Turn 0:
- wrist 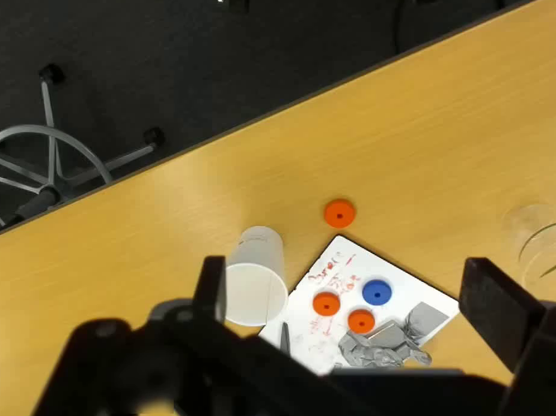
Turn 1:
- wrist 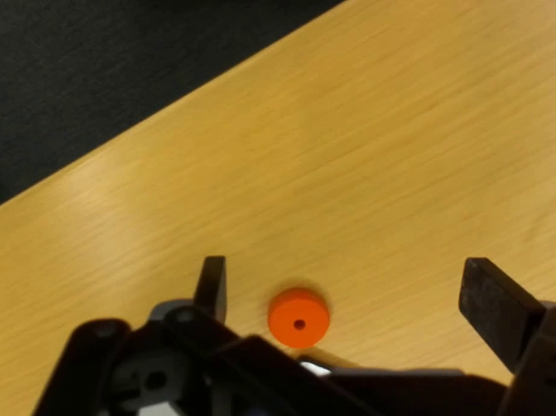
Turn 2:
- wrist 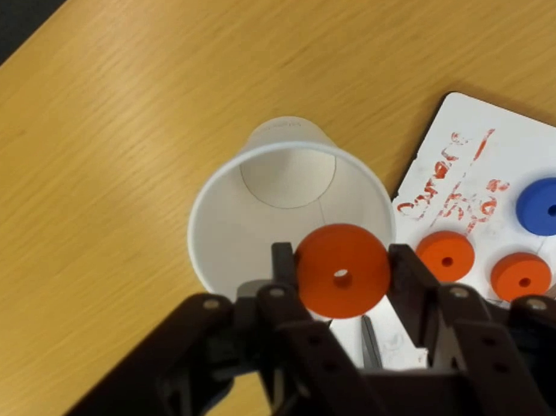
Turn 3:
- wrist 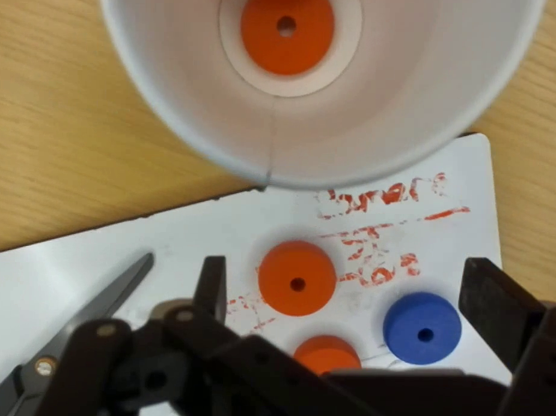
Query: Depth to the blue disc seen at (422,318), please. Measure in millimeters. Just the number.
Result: 219
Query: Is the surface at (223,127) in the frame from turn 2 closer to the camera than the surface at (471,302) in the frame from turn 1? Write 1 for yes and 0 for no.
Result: 0
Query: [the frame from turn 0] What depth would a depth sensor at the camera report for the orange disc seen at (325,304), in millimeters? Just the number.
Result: 605
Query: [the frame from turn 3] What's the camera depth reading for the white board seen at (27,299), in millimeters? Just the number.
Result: 219
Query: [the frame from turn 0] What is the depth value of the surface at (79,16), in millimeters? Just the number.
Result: 1501
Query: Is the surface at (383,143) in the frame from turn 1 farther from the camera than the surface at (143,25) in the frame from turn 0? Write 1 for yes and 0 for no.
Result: 0
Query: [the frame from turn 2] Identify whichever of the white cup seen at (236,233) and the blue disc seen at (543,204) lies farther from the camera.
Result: blue disc
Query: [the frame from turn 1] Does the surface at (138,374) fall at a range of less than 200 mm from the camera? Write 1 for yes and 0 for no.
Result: 1
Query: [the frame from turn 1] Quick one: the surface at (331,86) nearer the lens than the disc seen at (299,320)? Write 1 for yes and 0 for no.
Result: 1
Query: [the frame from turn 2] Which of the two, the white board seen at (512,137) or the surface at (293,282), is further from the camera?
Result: white board seen at (512,137)
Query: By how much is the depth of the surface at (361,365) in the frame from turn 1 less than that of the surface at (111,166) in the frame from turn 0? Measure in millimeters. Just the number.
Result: 1351
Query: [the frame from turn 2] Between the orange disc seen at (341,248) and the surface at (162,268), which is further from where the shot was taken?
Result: surface at (162,268)
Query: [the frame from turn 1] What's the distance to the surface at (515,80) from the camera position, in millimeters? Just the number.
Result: 227
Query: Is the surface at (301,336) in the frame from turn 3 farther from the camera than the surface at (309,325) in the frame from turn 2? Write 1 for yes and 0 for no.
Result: 1
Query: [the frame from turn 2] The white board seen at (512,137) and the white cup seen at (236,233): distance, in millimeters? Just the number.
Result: 176
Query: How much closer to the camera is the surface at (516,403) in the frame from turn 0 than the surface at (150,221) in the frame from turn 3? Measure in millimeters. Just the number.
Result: 132
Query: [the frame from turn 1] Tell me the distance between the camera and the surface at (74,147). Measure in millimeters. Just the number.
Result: 1259
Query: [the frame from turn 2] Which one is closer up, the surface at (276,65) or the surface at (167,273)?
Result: surface at (276,65)
